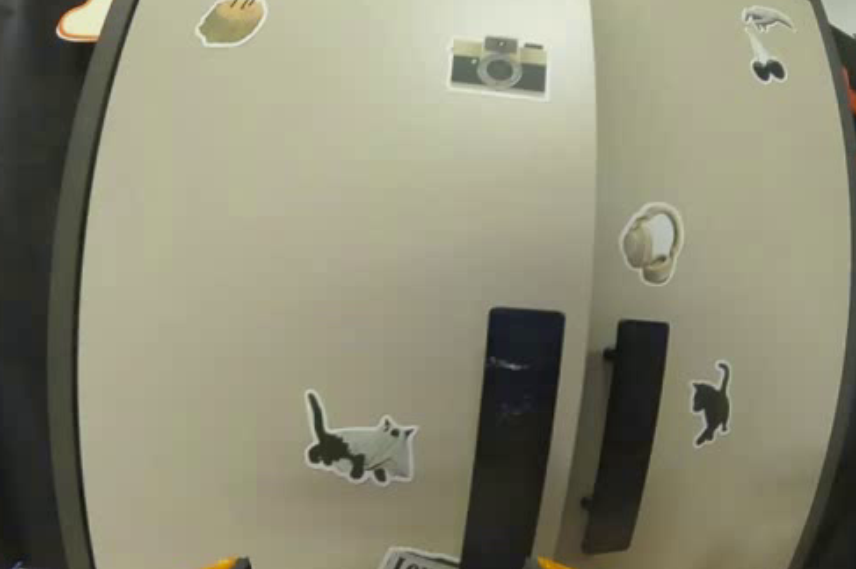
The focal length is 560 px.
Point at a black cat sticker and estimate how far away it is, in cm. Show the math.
Position in the image: (354, 452)
Opposite edges: (310, 428), (414, 463)
Size in pixels = √((414 − 310)² + (463 − 428)²) = 110 px
Real size ≈ 4.2 cm
Distance = focal length × real size ÷ size in pixels = 560 × 4.2 ÷ 110 = 21.4 cm
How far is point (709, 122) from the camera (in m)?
0.277
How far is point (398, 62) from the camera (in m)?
0.204
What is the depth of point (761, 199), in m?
0.282
